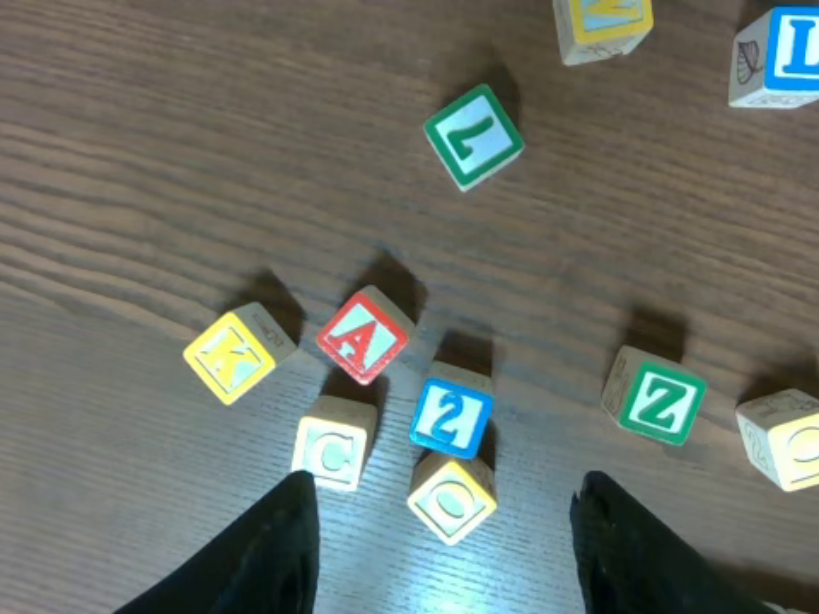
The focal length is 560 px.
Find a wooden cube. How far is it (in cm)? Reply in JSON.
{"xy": [336, 428], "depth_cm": 23.5}
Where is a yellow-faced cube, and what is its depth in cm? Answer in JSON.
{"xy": [790, 425], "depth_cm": 22.7}
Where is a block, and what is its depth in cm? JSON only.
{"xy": [790, 50], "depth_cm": 20.7}
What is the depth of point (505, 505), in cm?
27.0
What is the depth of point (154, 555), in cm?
28.2
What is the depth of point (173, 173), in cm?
25.3
